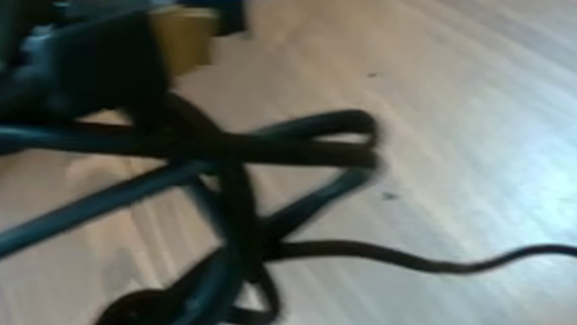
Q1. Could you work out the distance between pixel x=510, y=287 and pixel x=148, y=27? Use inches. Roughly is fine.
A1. About 13 inches

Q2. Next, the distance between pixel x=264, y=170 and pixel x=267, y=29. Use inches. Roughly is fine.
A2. About 7 inches

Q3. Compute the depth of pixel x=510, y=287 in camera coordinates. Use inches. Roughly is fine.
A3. About 15 inches

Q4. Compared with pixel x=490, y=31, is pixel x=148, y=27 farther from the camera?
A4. No

